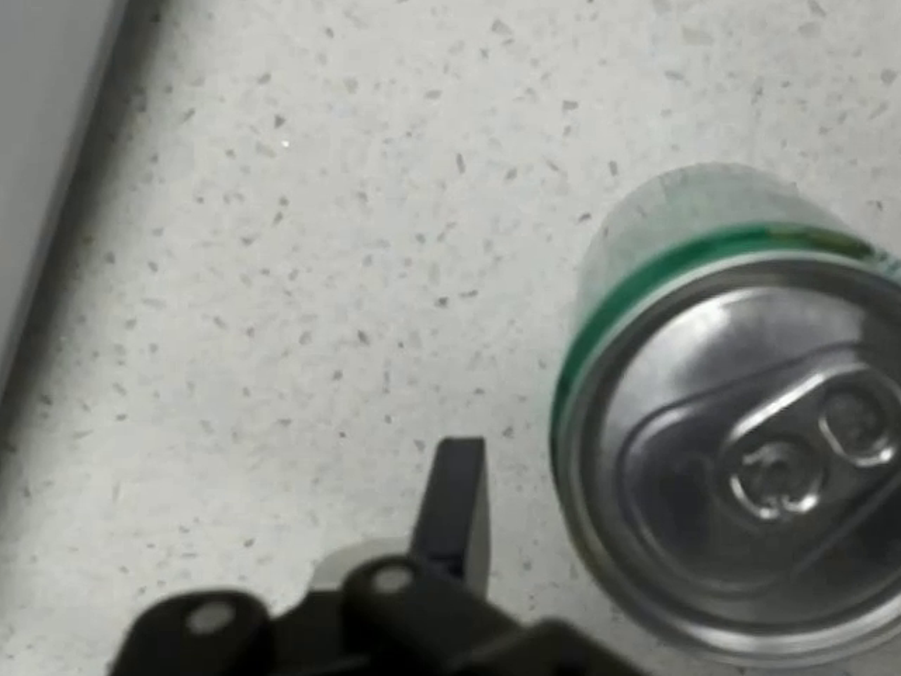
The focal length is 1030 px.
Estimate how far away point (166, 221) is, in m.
0.225
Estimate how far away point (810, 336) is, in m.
0.120
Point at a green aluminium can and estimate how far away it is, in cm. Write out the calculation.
Position in the image: (778, 440)
Edges: (635, 616), (885, 253)
Size in the image = √((885 − 635)² + (616 − 253)²) = 441 px
Actual size ≈ 5.6 cm
Distance = focal length × actual size / size in the image = 1030 × 5.6 / 441 = 13.1 cm
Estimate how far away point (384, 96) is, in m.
0.216
